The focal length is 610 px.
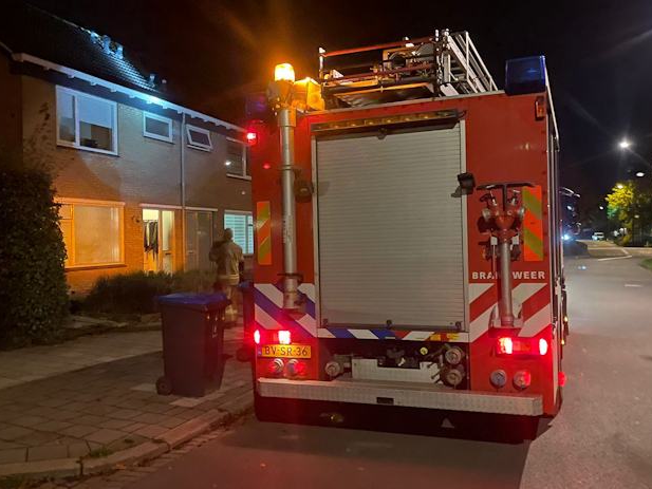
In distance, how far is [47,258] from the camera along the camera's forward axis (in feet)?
30.9

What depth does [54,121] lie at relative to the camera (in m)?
14.0

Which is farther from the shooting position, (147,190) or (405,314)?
(147,190)

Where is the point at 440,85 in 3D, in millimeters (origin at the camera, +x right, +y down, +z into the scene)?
(987, -1382, 5356)

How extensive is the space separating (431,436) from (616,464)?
1.53 meters

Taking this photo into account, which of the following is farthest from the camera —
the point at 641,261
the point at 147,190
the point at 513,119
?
the point at 641,261

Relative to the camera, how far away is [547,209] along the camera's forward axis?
472 cm

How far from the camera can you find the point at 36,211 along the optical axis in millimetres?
9327

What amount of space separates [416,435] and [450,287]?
1.67m

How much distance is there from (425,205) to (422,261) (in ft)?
1.49

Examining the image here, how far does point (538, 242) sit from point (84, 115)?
43.1 ft

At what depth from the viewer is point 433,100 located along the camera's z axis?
16.3 feet

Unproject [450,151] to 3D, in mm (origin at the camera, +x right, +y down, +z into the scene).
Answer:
(990, -739, 4918)

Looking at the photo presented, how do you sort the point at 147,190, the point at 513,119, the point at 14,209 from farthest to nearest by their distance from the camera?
the point at 147,190, the point at 14,209, the point at 513,119

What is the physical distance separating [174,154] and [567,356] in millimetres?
12644

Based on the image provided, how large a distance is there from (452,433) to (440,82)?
10.5ft

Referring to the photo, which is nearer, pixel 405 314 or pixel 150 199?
pixel 405 314

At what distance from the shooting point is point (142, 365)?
27.2ft

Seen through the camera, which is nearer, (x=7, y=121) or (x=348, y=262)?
(x=348, y=262)

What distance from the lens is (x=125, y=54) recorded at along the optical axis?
19.7 m

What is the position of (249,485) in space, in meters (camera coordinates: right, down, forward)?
(-0.57, 1.79, 4.55)

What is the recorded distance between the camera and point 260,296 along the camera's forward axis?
217 inches

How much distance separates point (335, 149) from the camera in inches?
208
